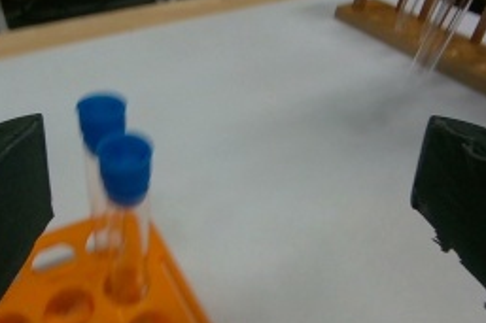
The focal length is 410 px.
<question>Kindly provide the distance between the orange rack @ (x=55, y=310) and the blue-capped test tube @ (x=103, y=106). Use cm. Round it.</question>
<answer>approx 8 centimeters</answer>
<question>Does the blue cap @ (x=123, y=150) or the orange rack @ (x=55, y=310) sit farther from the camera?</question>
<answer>The orange rack is farther.</answer>
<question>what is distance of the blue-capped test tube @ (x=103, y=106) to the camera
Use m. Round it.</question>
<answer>Close to 0.14 meters.</answer>
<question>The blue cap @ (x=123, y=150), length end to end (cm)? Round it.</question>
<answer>I make the blue cap @ (x=123, y=150) about 2 centimeters.</answer>
